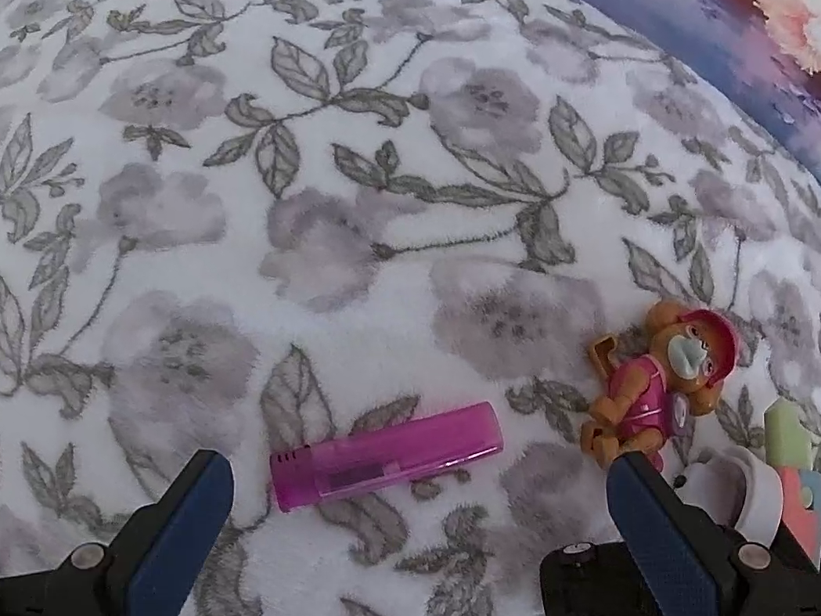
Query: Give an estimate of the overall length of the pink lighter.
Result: 8 centimetres
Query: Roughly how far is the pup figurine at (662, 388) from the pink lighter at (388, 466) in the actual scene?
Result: 11 centimetres
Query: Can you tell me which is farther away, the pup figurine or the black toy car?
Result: The pup figurine
